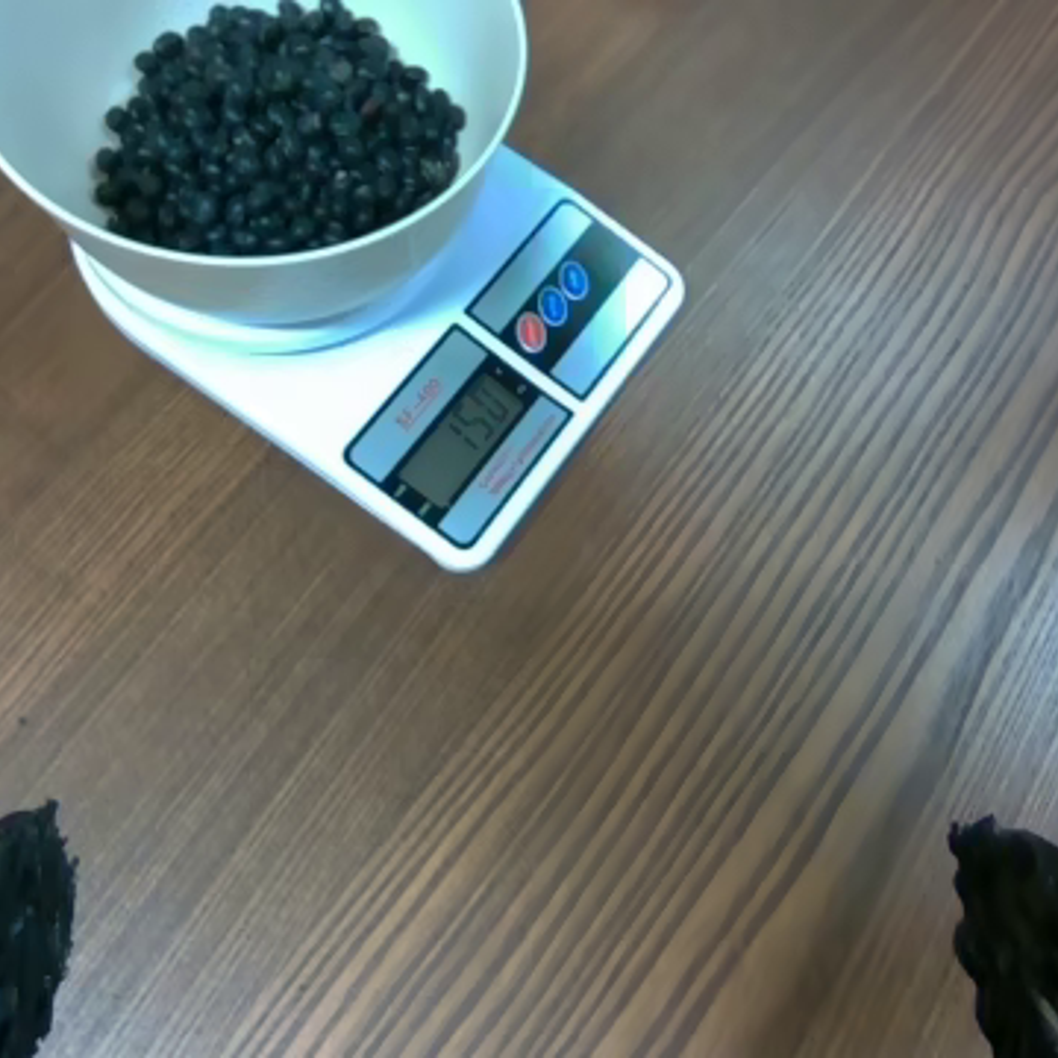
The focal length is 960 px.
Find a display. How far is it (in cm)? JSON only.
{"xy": [445, 459], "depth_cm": 33.6}
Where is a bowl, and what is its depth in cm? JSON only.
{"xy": [45, 54], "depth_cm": 30.5}
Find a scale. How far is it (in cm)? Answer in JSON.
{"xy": [430, 398], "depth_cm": 33.9}
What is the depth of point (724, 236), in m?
0.40
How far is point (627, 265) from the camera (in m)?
0.37
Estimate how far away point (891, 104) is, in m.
0.43
